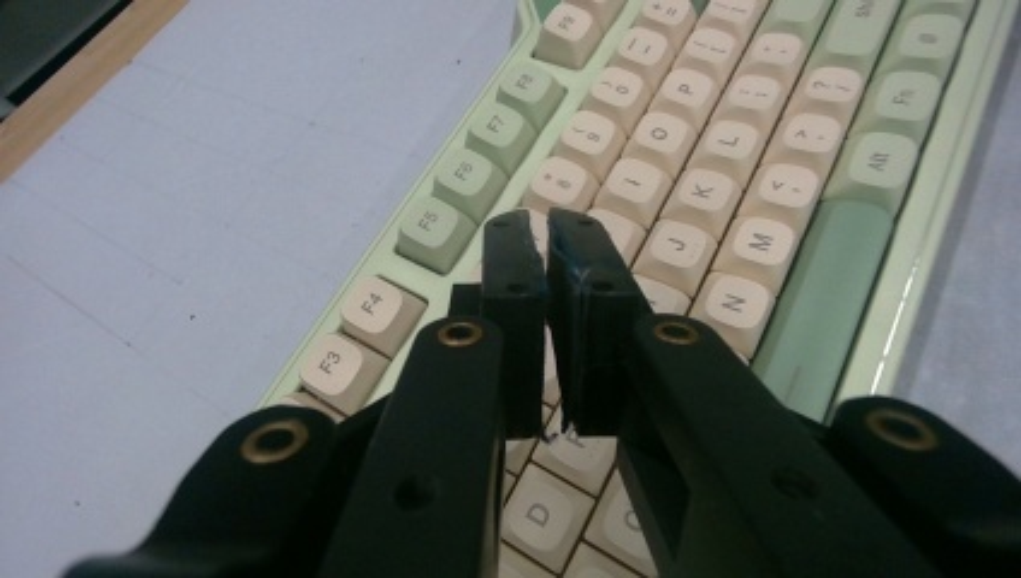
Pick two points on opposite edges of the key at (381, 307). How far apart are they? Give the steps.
Physical size: about 1.7 cm
Edge pixels: (363, 340), (394, 285)
Apparent size = sqrt((394 - 363)^2 + (340 - 285)^2) = 63 px
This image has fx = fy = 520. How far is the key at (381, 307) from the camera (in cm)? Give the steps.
Distance = focal length * physical size / apparent size = 520 * 1.7 / 63 = 14.0 cm
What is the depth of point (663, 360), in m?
0.069
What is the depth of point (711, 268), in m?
0.138
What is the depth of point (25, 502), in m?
0.183
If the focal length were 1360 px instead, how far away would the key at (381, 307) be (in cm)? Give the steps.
Distance = focal length * physical size / apparent size = 1360 * 1.7 / 63 = 36.7 cm
